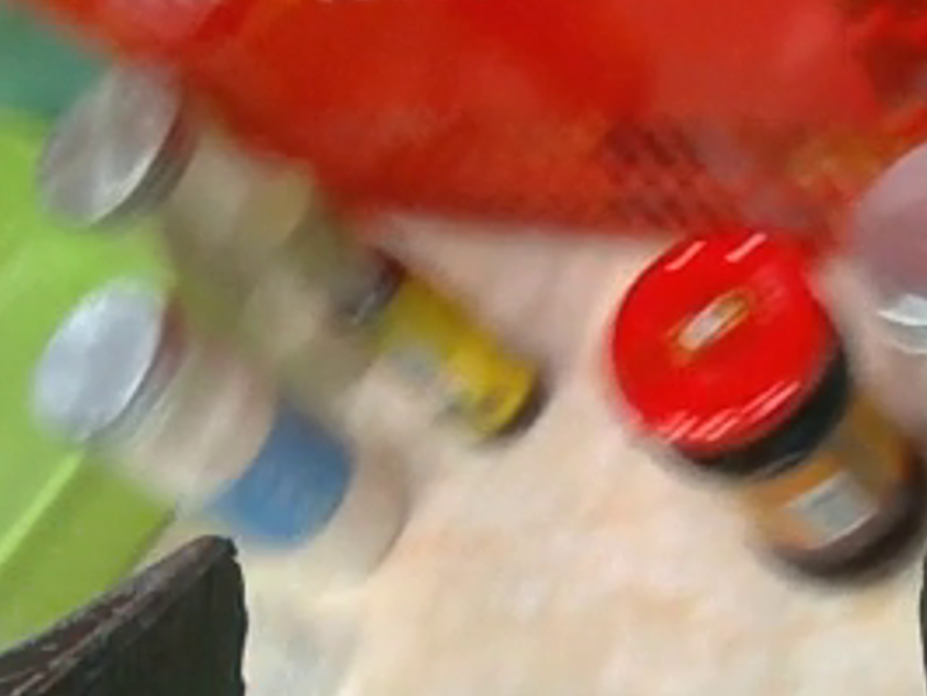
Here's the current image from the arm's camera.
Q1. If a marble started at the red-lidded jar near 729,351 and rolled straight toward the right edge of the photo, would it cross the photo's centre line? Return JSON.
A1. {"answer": "no"}

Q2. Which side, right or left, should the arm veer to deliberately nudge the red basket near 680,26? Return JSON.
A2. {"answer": "right"}

